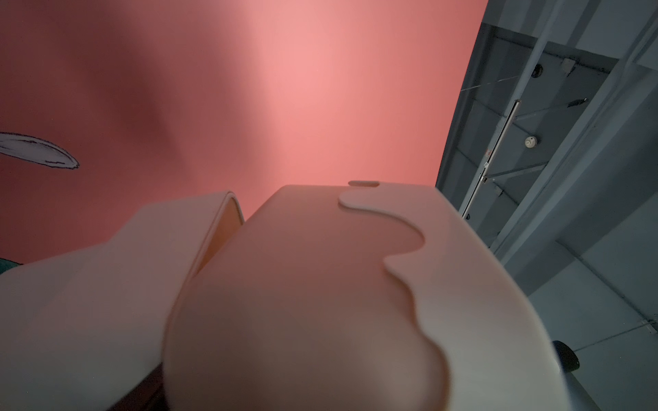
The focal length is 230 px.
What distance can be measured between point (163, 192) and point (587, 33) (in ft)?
7.26

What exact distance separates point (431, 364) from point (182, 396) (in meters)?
0.07

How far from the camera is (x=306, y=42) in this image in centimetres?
33.5

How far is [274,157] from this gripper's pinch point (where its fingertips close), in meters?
0.37

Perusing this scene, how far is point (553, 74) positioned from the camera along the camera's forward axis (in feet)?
6.69

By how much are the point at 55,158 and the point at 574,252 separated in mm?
3263

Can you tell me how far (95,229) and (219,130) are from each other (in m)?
0.30

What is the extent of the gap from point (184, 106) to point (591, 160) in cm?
232.2

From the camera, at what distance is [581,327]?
6.891ft

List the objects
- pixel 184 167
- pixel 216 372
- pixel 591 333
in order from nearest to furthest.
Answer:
pixel 216 372 → pixel 184 167 → pixel 591 333

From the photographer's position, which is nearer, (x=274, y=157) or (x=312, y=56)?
(x=312, y=56)

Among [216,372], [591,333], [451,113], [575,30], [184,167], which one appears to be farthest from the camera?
[591,333]

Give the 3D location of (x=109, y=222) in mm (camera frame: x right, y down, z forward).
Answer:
(-388, 40, 419)

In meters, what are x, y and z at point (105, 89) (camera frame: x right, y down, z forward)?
(-0.287, -0.135, 0.303)

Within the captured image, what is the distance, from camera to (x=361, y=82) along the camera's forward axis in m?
0.39

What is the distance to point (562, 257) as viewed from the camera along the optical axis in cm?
221.3

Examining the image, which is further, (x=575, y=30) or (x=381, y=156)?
(x=575, y=30)

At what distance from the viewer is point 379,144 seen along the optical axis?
48.1 centimetres

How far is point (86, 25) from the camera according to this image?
10.32 inches

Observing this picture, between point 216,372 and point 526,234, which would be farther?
point 526,234

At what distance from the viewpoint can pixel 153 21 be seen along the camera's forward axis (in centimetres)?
27.6

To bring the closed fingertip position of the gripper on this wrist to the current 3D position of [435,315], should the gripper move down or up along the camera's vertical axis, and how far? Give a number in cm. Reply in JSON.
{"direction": "up", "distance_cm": 1.8}

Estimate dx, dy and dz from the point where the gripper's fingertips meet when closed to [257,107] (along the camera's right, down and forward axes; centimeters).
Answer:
(-10.5, -18.9, 27.5)

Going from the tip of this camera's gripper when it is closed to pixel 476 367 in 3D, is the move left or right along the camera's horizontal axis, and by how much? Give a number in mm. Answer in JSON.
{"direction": "right", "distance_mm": 39}

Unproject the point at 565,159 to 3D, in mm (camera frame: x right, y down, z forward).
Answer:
(1765, -272, 1676)

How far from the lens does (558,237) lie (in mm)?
2185

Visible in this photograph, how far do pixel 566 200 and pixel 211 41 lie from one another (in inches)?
99.84
